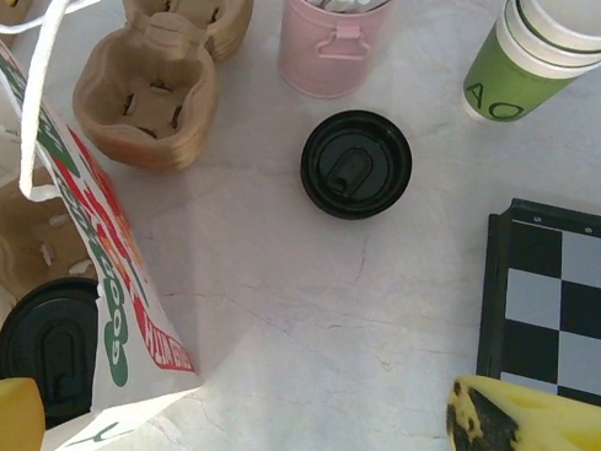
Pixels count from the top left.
Prompt: If the robot shifts sideways to the camera's right, does it go away from or toward the checkered board seen at (x=557, y=328)?
a: toward
b: away from
Response: a: toward

Prompt: If this image were rotated 180 degrees, which side of the black lid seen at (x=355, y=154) would the gripper be on, left or right?
a: left
b: right
Response: b: right

Prompt: Suppose you trimmed away the right half of the picture. Would most of the checkered board seen at (x=557, y=328) remain?
a: no
b: yes
Response: a: no

